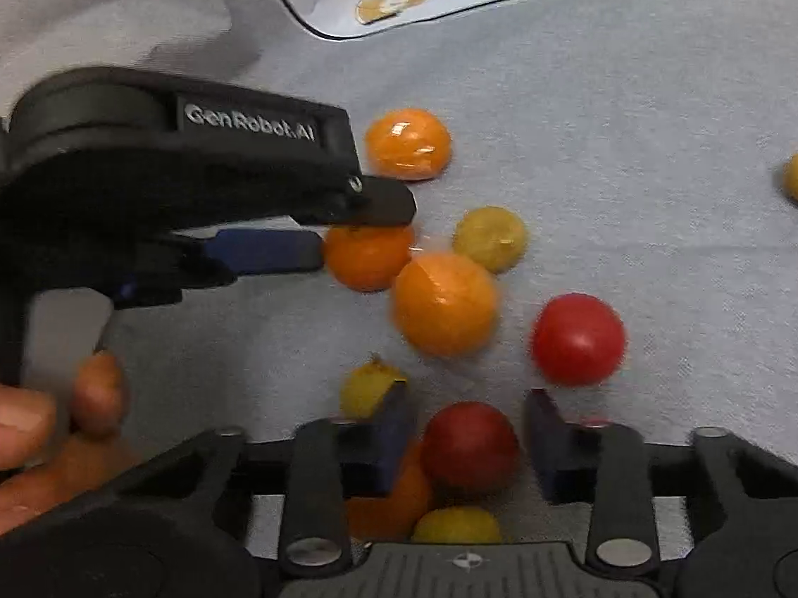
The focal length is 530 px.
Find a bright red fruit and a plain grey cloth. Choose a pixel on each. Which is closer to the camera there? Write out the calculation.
Bright red fruit: pixel (578, 342), depth ≈ 16.7 cm
Plain grey cloth: pixel (637, 116), depth ≈ 23.7 cm
Compare the depths: 16.7 < 23.7
Closer to the camera: bright red fruit
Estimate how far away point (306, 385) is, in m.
0.21
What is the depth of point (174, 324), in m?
0.25
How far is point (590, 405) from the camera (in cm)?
17.4
